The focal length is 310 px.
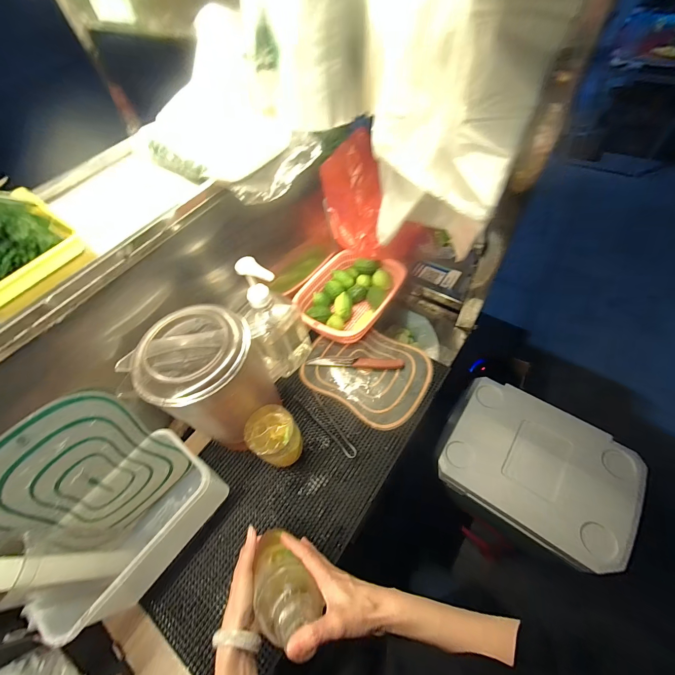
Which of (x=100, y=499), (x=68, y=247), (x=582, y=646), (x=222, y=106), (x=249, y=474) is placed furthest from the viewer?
(x=582, y=646)

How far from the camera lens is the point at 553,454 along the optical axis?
2.482 feet

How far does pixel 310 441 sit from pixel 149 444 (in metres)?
0.288

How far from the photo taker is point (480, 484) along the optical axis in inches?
28.87

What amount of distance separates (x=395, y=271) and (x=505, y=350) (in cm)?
110.9

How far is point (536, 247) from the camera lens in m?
2.056

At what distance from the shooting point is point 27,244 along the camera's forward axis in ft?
1.353

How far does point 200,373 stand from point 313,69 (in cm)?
36.9

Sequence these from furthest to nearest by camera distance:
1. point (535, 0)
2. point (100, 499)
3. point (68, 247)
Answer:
1. point (100, 499)
2. point (68, 247)
3. point (535, 0)

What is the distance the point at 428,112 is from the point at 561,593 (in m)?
1.653

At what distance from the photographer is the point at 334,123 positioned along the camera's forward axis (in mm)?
317

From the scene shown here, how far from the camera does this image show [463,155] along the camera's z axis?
409 mm

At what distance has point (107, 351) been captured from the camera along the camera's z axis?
48.2cm

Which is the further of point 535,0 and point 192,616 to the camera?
point 192,616

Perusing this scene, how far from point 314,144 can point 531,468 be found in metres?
0.852

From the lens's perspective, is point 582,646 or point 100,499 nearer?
point 100,499

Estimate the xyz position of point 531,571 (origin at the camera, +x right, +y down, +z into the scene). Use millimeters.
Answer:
(726, 876, 1155)

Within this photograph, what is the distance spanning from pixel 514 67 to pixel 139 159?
0.660 metres

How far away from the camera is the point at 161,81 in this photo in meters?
1.066

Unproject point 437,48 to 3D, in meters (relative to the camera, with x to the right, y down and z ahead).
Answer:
(0.126, -0.363, 0.388)

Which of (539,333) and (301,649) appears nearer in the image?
(301,649)

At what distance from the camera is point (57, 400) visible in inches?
17.14

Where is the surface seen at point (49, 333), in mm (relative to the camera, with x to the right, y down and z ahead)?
(-373, -5, 400)
